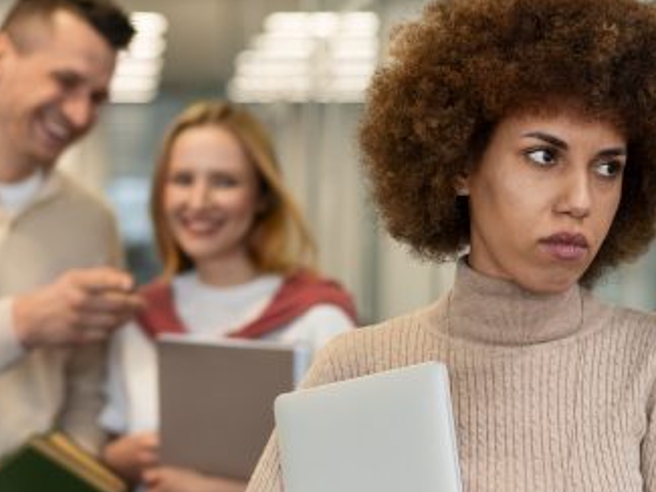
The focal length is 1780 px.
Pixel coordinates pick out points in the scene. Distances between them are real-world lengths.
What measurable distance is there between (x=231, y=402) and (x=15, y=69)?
2.54ft

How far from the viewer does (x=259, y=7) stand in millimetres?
10819

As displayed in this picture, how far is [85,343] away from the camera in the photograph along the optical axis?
3.26m

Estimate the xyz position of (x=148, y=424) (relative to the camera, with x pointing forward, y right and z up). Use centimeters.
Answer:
(314, -32, -32)

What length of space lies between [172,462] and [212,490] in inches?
4.0

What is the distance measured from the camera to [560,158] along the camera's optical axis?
1756mm

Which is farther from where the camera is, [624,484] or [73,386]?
[73,386]

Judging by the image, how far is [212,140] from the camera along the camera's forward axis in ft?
10.4

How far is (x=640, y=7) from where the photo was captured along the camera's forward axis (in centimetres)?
179

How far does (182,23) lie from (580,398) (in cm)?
1087

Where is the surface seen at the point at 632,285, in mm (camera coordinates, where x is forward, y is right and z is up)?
(2373, 404, -52)

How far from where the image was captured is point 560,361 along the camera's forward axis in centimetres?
178

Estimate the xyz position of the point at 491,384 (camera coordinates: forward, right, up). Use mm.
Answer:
(1792, 164, -139)

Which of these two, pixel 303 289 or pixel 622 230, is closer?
pixel 622 230

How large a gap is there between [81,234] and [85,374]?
0.88ft

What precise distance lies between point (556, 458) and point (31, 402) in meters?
1.68

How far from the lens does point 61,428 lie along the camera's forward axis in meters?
3.31

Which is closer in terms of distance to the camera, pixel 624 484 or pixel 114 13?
pixel 624 484

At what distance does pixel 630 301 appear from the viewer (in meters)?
2.39

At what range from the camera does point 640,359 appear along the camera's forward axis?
177cm

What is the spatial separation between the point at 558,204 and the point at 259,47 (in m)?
9.26
